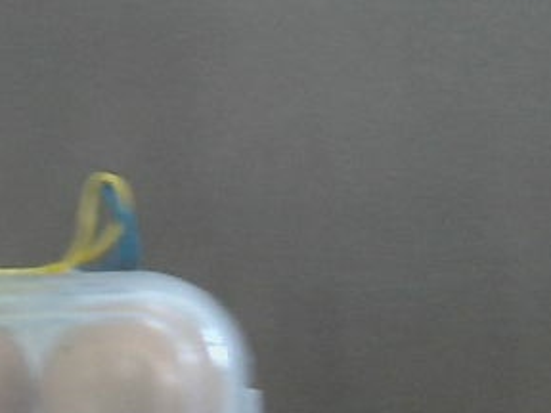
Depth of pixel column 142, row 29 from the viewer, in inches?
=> Roughly 10.5 inches.
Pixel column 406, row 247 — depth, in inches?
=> About 9.8 inches.
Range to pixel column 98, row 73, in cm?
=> Pixel column 98, row 73 sits about 26.3 centimetres away.
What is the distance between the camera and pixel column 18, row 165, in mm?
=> Close to 259 millimetres.
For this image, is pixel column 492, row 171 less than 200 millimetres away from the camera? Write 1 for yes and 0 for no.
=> 0
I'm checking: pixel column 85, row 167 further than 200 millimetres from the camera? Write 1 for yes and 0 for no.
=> 1
